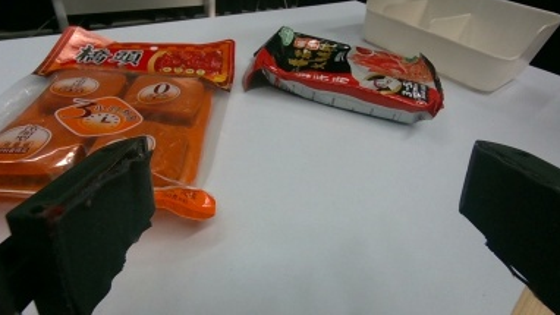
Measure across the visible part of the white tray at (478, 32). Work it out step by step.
Physical size ~ 22.0 cm
Edges: (367, 11), (532, 55)
Size in the image = sqrt((532 - 367)**2 + (55 - 11)**2) = 171 px
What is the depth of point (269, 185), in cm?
23.5
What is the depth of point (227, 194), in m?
0.222
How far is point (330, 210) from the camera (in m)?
0.222
